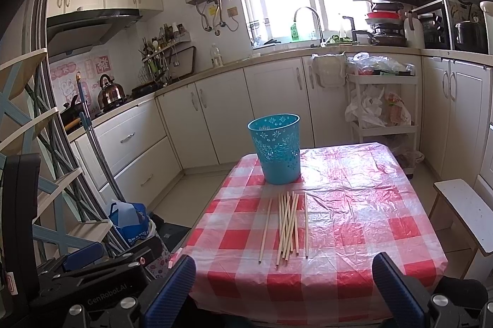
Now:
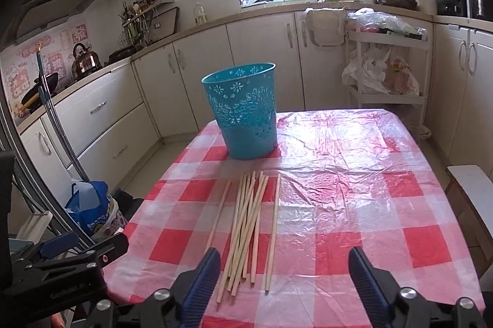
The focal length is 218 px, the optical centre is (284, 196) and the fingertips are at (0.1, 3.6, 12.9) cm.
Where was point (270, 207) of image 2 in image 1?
[302, 213]
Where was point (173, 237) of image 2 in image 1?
[235, 234]
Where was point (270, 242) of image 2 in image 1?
[305, 232]
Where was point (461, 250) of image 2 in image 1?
[428, 229]
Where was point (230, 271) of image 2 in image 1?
[282, 248]
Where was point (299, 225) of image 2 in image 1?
[322, 222]
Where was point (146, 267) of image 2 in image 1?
[217, 254]
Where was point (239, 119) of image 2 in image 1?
[277, 155]
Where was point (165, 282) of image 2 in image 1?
[235, 260]
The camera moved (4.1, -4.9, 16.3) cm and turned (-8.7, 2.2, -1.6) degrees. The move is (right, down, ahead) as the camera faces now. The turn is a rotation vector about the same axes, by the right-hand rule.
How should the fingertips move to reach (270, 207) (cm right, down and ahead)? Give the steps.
In image 1: (302, 213)
Lens distortion: small
With the camera's turn undone = (302, 213) rotated by (8.7, -2.2, 1.6) degrees = (294, 180)
Parallax in y = 180 - 207 = -27 px
Pixels from centre = 180 - 196 = -16 px
Depth = (focal length · move down - pixels from centre · move ahead) / parallax = (218 · (-4.9) - (-16) · 16.3) / (-27) = (-1068.2 - (-260.8)) / (-27) = -807.4 / (-27) = 29.9 cm
Right of the camera = (x - centre x) · depth / focal length = (270 - 284) · 29.9 / 218 = -1.9 cm
Down from the camera = (y - centre y) · depth / focal length = (207 - 196) · 29.9 / 218 = 1.5 cm
From the fingertips = (right, down, depth) - fingertips = (-1.9, 1.5, 29.9) - (0.1, 3.6, 12.9) = (-2.0, -2.1, 17.0) cm
Between the fingers? no
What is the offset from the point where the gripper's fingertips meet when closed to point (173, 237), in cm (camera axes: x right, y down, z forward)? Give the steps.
In image 1: (235, 234)
Lens distortion: too large to triangulate
Depth ≈ 27.6 cm
Right of the camera ≈ -15.7 cm
Down from the camera ≈ 5.8 cm
From the fingertips = (right, down, depth) - fingertips = (-15.7, 5.8, 27.6) - (0.1, 3.6, 12.9) = (-15.8, 2.2, 14.7) cm
Between the fingers? no
